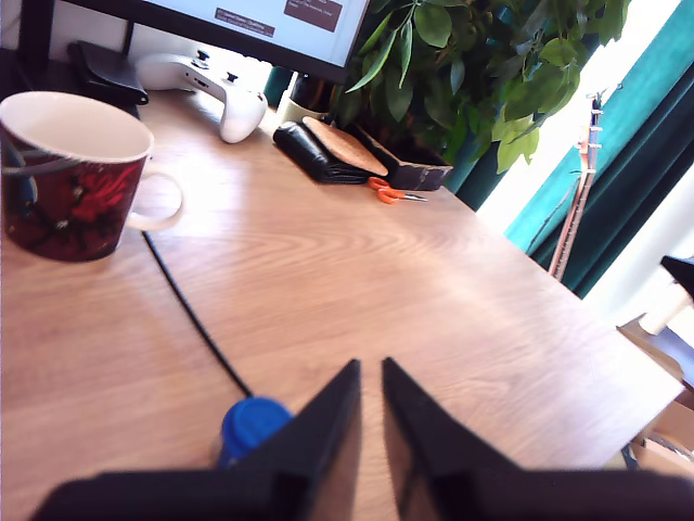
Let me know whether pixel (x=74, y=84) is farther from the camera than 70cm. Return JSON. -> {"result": false}
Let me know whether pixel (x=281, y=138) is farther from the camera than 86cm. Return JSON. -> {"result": false}
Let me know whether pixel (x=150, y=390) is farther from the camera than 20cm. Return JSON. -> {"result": true}
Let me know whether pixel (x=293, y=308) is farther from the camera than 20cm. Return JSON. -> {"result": true}
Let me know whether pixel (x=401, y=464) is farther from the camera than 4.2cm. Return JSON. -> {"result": true}
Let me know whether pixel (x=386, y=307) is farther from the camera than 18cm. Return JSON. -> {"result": true}
